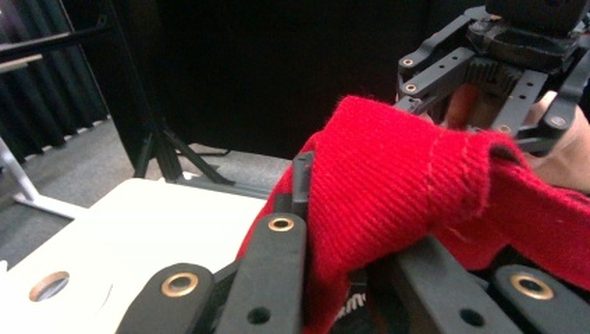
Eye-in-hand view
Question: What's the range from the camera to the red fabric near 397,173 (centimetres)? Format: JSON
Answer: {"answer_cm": 6.6}

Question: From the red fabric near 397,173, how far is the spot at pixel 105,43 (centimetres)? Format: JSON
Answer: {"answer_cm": 149.7}

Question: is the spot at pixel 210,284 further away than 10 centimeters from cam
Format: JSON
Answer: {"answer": false}

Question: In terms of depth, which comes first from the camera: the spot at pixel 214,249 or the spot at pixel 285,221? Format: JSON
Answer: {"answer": "spot at pixel 285,221"}

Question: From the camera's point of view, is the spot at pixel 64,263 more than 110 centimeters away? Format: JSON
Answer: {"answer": false}

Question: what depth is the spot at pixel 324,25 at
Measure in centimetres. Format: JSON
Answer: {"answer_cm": 110.8}

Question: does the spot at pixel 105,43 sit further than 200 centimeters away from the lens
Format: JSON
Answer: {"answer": false}

